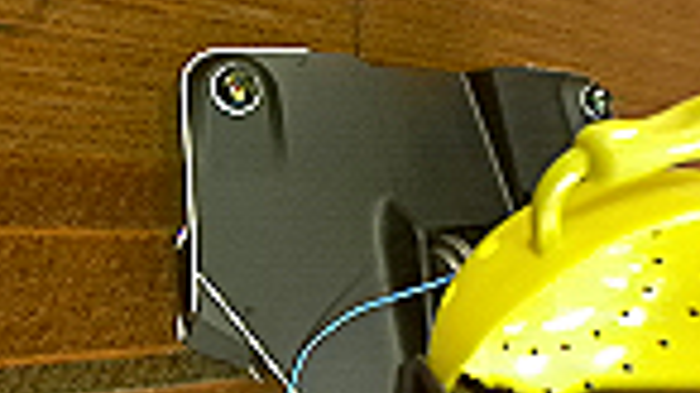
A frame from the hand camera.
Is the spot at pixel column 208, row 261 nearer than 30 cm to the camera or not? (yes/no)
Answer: no
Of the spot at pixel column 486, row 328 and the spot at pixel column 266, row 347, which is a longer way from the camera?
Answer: the spot at pixel column 266, row 347
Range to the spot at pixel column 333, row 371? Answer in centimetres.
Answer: approximately 43.3 cm
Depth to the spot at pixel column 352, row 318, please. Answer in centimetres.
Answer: approximately 45.0 cm
